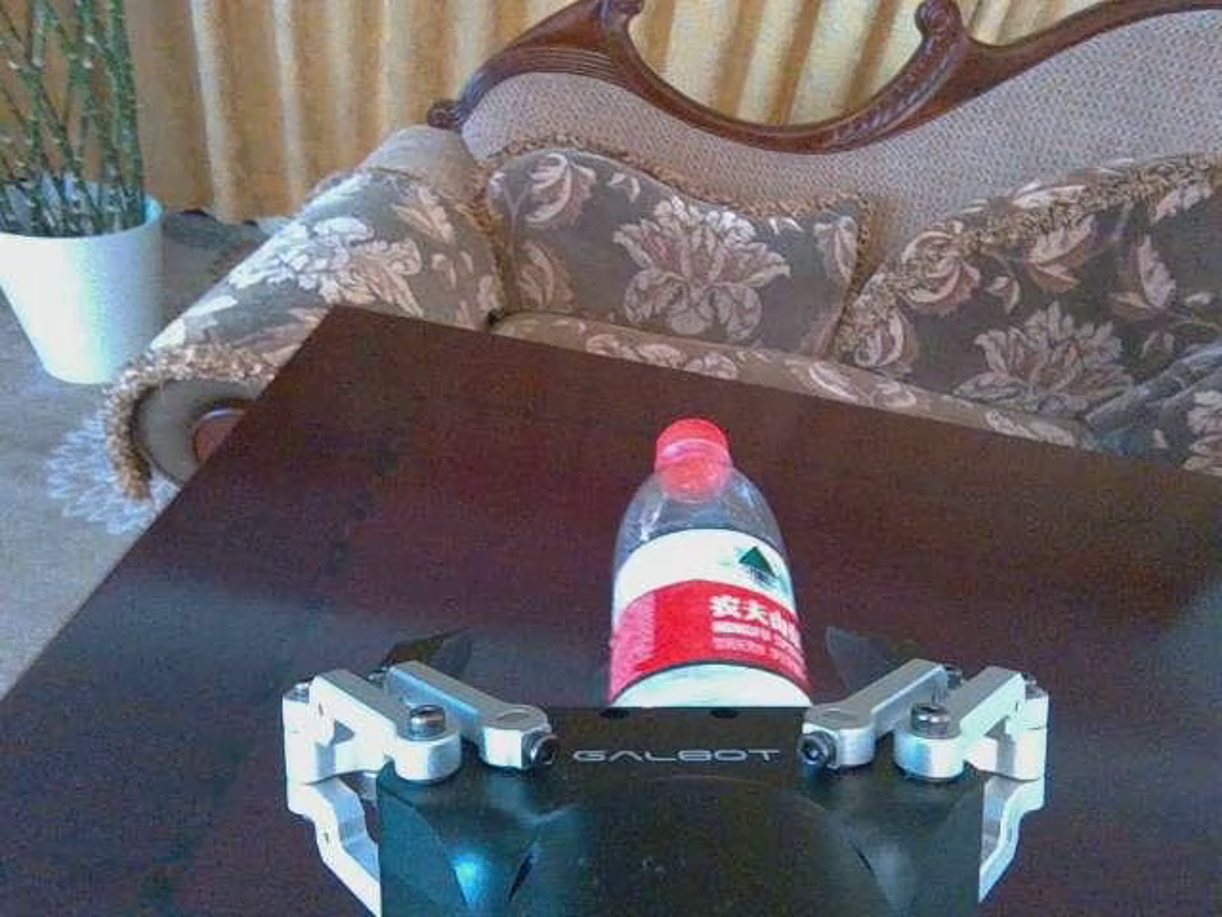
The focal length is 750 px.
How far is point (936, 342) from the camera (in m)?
1.328
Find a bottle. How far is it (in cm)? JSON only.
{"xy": [701, 575], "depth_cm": 24.1}
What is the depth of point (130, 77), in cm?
144.0
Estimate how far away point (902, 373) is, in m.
1.356
